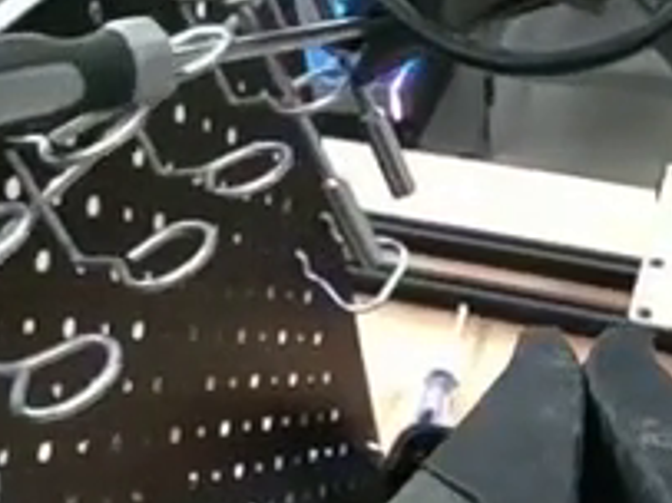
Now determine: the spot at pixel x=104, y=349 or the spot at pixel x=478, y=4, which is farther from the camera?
My answer is the spot at pixel x=104, y=349.
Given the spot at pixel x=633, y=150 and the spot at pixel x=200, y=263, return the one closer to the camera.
The spot at pixel x=200, y=263 is nearer the lens.
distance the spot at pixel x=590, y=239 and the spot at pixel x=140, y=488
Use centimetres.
That's roughly 52.1 centimeters.
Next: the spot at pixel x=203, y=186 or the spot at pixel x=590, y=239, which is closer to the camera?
Should be the spot at pixel x=203, y=186.
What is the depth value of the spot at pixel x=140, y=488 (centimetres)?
Close to 37.6 centimeters.
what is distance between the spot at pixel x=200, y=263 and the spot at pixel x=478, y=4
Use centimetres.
My estimate is 14.0 centimeters.
